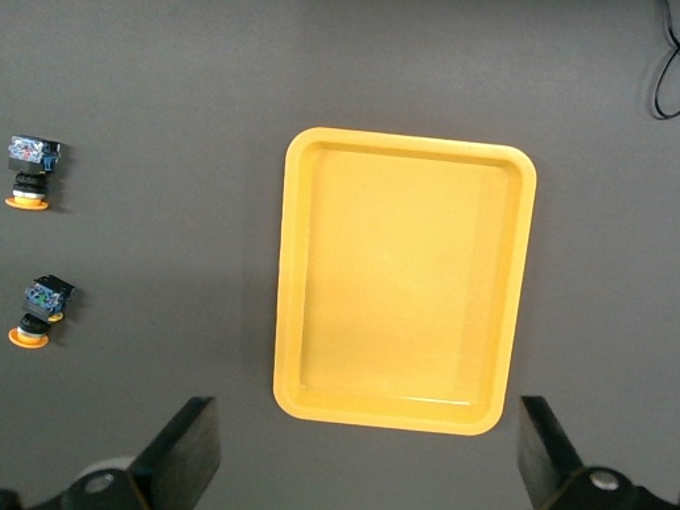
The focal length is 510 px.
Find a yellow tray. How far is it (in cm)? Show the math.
Pixel: (407, 229)
Opposite edges: (385, 425), (414, 138)
Size in the image = √((414 - 385)² + (425 - 138)²) = 288 px
Actual size ≈ 33.0 cm
Depth = focal length · actual size / size in the image = 510 · 33.0 / 288 = 58.4 cm
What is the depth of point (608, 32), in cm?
53.1
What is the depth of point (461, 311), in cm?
58.8
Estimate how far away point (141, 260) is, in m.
0.591
